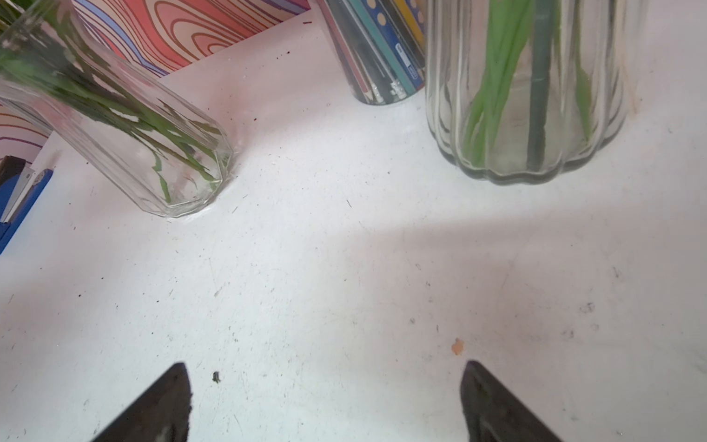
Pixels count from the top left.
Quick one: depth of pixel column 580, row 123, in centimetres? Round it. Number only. 16
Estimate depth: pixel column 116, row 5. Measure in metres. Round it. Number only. 0.44
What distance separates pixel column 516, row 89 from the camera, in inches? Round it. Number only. 6
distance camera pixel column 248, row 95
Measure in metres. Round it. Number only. 0.37
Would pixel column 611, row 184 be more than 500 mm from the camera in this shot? no
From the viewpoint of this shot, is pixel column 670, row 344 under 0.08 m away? no
